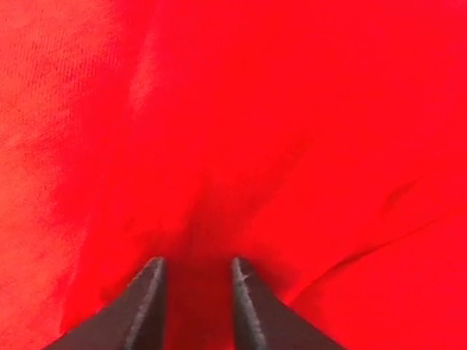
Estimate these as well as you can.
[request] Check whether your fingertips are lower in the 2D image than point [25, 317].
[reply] No
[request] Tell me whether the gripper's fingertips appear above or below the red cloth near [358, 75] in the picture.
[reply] Below
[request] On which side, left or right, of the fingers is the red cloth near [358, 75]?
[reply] Right
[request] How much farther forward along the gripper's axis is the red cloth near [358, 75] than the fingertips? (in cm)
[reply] 3.0 cm
